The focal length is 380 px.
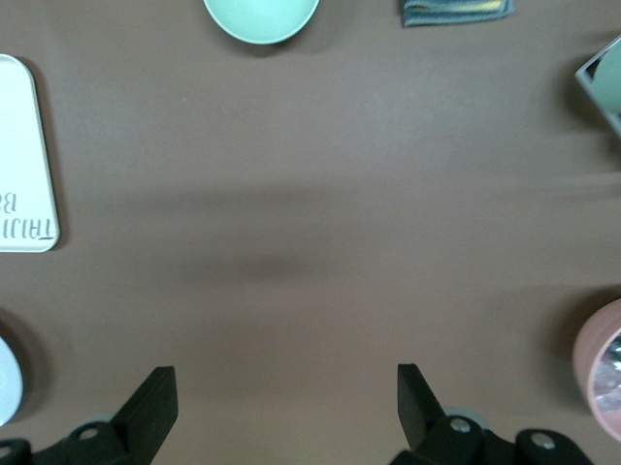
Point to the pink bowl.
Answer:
(600,367)

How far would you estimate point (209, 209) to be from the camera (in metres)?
0.516

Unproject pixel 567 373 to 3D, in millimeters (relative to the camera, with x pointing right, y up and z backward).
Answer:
(361, -198, -527)

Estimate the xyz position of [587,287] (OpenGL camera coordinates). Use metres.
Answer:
(0.367, -0.071, -0.497)

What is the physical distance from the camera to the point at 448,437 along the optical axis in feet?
0.325

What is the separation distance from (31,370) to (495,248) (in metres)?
0.733

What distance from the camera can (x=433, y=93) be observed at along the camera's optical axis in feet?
1.505

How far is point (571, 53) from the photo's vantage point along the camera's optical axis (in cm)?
43.6

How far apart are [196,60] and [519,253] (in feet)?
1.602

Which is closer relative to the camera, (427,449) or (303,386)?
(427,449)

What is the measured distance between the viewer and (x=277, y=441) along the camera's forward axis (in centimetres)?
59.3

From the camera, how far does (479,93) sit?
0.454 m

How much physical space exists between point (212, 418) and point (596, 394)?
0.545 meters

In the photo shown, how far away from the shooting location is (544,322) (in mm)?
512

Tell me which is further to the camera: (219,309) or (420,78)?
(219,309)

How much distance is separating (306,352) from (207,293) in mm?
169

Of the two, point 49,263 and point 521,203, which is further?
point 49,263

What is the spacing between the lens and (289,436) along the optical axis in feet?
1.932
